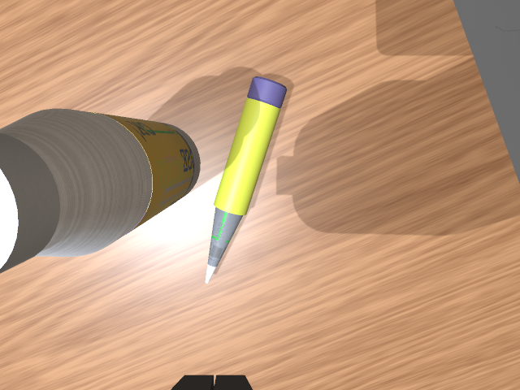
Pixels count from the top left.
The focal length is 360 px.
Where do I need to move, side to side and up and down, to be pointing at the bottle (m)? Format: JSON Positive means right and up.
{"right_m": -0.032, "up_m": 0.045}

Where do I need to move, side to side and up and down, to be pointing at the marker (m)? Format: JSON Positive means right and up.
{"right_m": 0.002, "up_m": 0.041}

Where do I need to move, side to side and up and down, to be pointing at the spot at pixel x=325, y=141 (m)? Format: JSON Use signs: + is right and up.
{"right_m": 0.045, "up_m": 0.052}

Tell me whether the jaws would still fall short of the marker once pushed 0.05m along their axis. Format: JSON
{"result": true}

